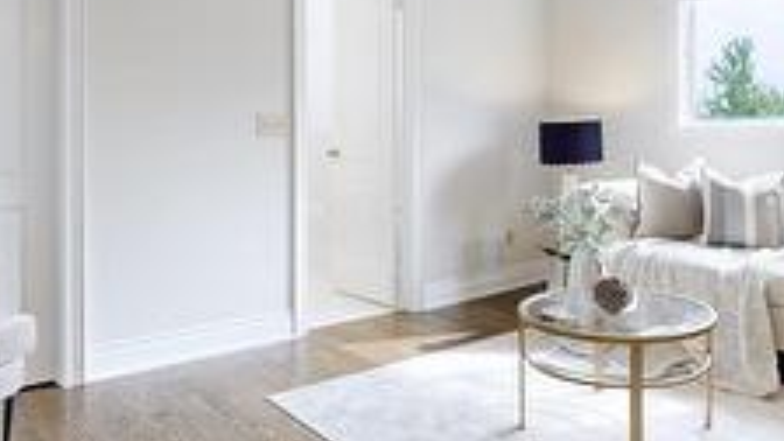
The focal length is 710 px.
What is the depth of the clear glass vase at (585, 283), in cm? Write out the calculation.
Opposite edges: (587, 246), (578, 319)
True size ≈ 27.0 cm
Size in the image = √((587 - 578)² + (319 - 246)²) = 74 px
Distance from the camera = focal length · true size / size in the image = 710 · 27.0 / 74 = 259.1 cm
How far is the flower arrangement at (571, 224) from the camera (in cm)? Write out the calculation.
Opposite edges: (537, 232), (621, 205)
True size ≈ 32.1 cm
Size in the image = √((621 - 537)² + (232 - 205)²) = 88 px
Distance from the camera = focal length · true size / size in the image = 710 · 32.1 / 88 = 259.0 cm
